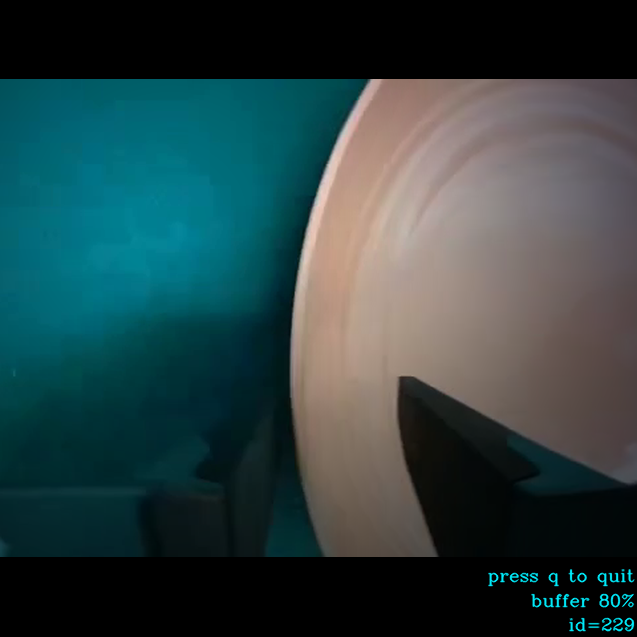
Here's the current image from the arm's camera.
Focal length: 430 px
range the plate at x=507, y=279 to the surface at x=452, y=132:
0.049 m.
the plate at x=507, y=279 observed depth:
0.142 m.
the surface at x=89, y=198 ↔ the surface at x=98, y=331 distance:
0.036 m.
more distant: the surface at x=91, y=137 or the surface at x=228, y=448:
The surface at x=91, y=137.
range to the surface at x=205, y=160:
0.125 m.
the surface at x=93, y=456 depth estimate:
0.111 m.
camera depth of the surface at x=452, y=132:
0.124 m.
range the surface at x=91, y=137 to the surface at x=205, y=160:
0.031 m.
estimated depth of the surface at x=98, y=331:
0.113 m.
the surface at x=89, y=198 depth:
0.113 m.
